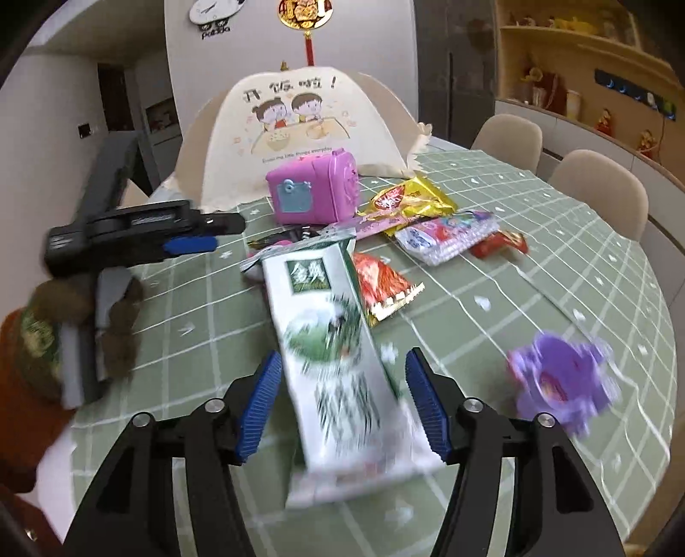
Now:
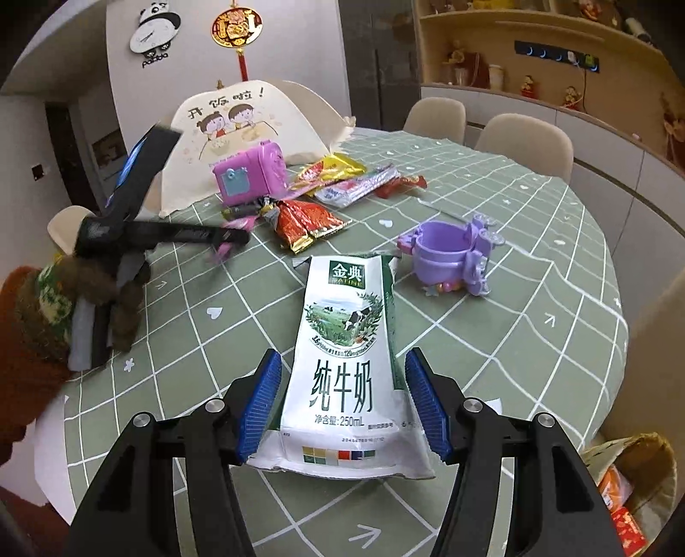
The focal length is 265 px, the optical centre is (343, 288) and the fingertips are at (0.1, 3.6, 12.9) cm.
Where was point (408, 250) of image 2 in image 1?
[520, 383]
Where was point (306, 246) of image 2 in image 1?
[381, 320]
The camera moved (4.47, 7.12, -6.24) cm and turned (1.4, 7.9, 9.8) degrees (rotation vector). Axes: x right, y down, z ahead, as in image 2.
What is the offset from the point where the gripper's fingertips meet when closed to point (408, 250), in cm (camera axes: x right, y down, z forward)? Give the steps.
Match in image 1: (520, 383)
Lens distortion: too large to triangulate
Depth: about 20.3 cm
Right of the camera: about 5.1 cm
Down from the camera: about -3.0 cm
From the fingertips = (right, down, depth) - fingertips = (5.1, -3.0, 20.3) - (0.1, 3.6, 12.9) = (5.0, -6.6, 7.4) cm
Would closing now pinch that exact spot? no
